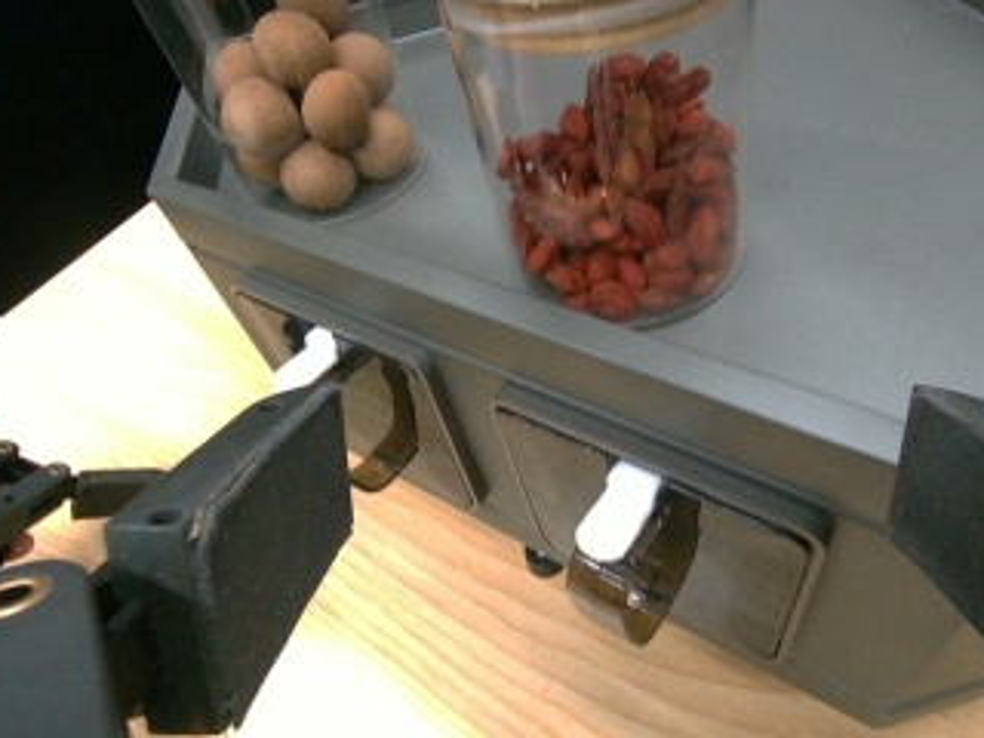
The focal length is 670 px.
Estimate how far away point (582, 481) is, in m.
0.17
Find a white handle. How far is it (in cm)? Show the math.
Position in the image: (616, 515)
Opposite edges: (592, 557), (645, 467)
Size in the image = √((645 − 592)² + (557 − 467)²) = 104 px
Physical size ≈ 2.4 cm
Distance from the camera = focal length × physical size ÷ size in the image = 670 × 2.4 ÷ 104 = 15.5 cm
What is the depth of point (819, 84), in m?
0.23
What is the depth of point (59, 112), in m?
0.67
